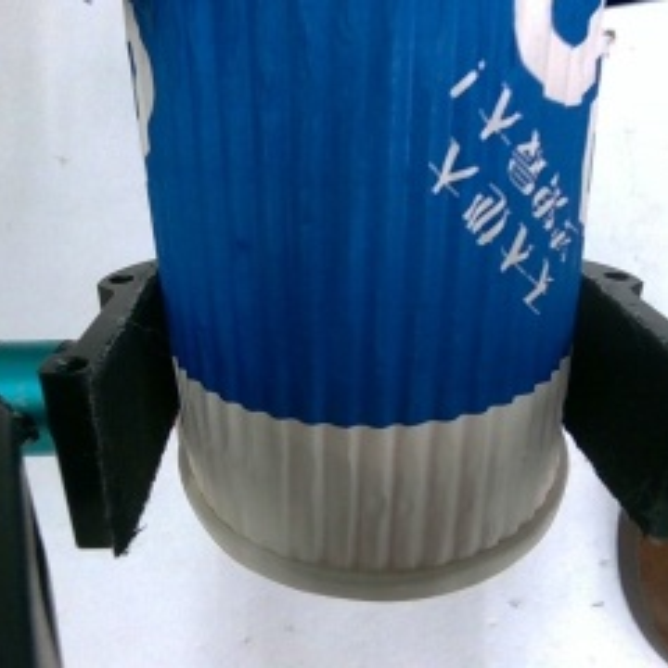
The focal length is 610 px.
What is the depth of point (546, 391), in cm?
9.0
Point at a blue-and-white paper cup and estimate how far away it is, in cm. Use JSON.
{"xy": [368, 126], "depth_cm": 6.6}
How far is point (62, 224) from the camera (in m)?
0.20
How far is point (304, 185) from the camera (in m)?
0.07
